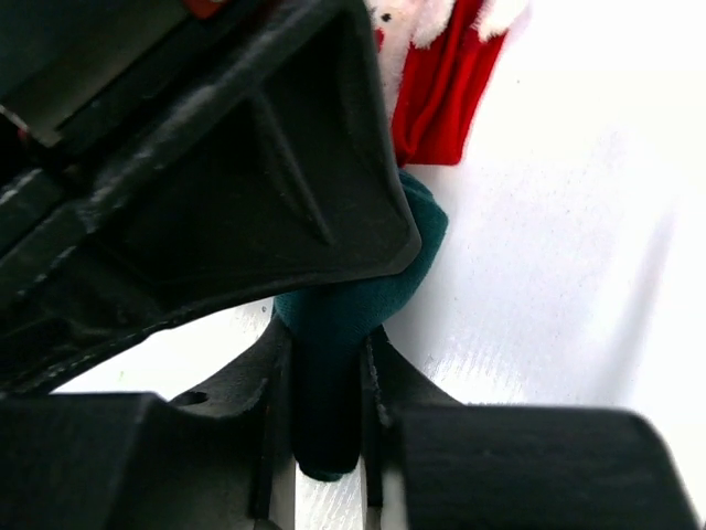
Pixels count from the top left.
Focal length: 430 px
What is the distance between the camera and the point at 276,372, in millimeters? approximately 91 millimeters
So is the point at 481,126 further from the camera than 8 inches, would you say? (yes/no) no
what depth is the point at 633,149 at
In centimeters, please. approximately 15.4 centimeters
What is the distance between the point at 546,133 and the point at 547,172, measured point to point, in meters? approximately 0.015 meters
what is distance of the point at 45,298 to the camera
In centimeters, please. approximately 6.1 centimeters
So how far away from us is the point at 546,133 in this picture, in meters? approximately 0.157 meters
